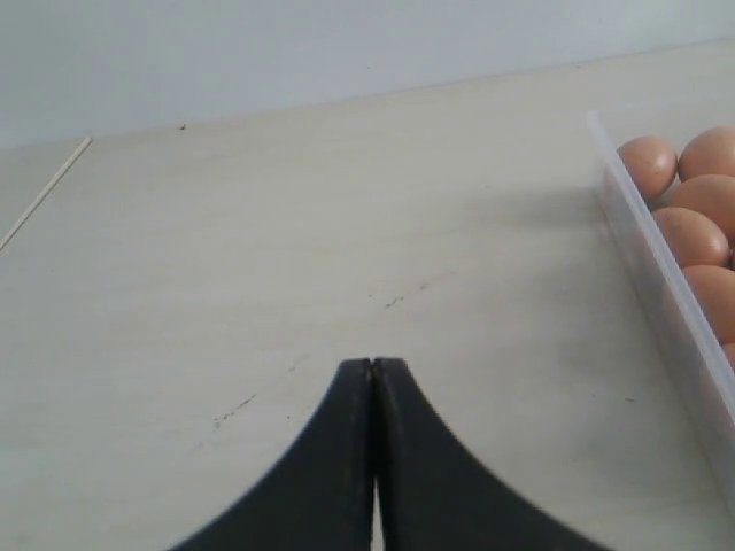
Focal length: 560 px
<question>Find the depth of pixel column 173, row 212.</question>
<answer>20.2 inches</answer>
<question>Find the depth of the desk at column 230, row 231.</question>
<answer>18.6 inches</answer>
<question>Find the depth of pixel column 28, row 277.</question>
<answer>18.4 inches</answer>
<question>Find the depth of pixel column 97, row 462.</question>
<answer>12.1 inches</answer>
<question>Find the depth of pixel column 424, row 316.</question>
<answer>14.1 inches</answer>
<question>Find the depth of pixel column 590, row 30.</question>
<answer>24.2 inches</answer>
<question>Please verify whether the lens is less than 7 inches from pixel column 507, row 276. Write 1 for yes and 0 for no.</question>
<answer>0</answer>
